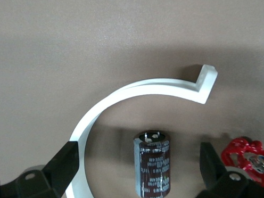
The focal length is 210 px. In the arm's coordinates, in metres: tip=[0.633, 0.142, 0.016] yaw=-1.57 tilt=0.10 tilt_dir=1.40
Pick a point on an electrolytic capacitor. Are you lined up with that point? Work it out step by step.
Electrolytic capacitor: pixel (152, 163)
Spot straight below the gripper: (139, 153)
Offset right in the picture: about 0.011 m
Offset up in the picture: about -0.005 m
Picture right, in the arm's axes = (cos(yaw), sin(yaw)) = (cos(-1.57), sin(-1.57)) = (0.001, -1.000)
Picture up, in the arm's axes = (-sin(yaw), cos(yaw)) = (1.000, 0.001)
Move = offset right * picture right + offset up * picture up = 0.011 * (0.001, -1.000) + (-0.005) * (1.000, 0.001) = (-0.005, -0.011) m
Goal = tip + move = (0.633, 0.142) + (-0.005, -0.011) = (0.628, 0.131) m
Length of the move = sqrt((-0.005)^2 + (-0.011)^2) = 0.012 m
Lined up (within 0.02 m)? 0.012 < 0.02, so yes
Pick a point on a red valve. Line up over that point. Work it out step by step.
Red valve: pixel (256, 161)
Spot straight below the gripper: (139, 153)
Offset right in the picture: about 0.086 m
Offset up in the picture: about 0.000 m
Picture right, in the arm's axes = (cos(yaw), sin(yaw)) = (cos(-1.57), sin(-1.57)) = (0.001, -1.000)
Picture up, in the arm's axes = (-sin(yaw), cos(yaw)) = (1.000, 0.001)
Move = offset right * picture right + offset up * picture up = 0.086 * (0.001, -1.000) + 0.000 * (1.000, 0.001) = (0.000, -0.086) m
Goal = tip + move = (0.633, 0.142) + (0.000, -0.086) = (0.633, 0.056) m
Length of the move = sqrt(0.000^2 + (-0.086)^2) = 0.086 m
Lined up to begin with (within 0.02 m)? 0.086 >= 0.02, so no
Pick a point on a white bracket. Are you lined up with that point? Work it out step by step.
White bracket: pixel (140, 92)
Spot straight below the gripper: (139, 153)
Offset right in the picture: about 0.002 m
Offset up in the picture: about 0.049 m
Picture right, in the arm's axes = (cos(yaw), sin(yaw)) = (cos(-1.57), sin(-1.57)) = (0.001, -1.000)
Picture up, in the arm's axes = (-sin(yaw), cos(yaw)) = (1.000, 0.001)
Move = offset right * picture right + offset up * picture up = 0.002 * (0.001, -1.000) + 0.049 * (1.000, 0.001) = (0.049, -0.002) m
Goal = tip + move = (0.633, 0.142) + (0.049, -0.002) = (0.682, 0.140) m
Length of the move = sqrt(0.049^2 + (-0.002)^2) = 0.049 m
Lined up (within 0.02 m)? 0.049 >= 0.02, so no
